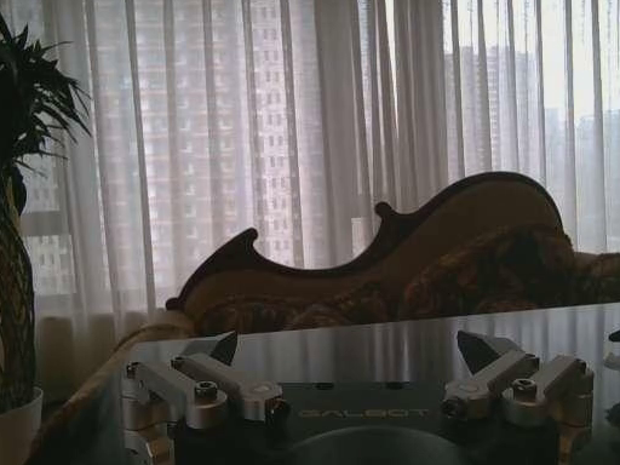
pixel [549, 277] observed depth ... 173.0 centimetres
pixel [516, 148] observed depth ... 267.6 centimetres
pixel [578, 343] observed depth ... 57.6 centimetres
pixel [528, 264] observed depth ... 174.1 centimetres
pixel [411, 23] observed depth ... 257.7 centimetres
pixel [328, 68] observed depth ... 250.9 centimetres
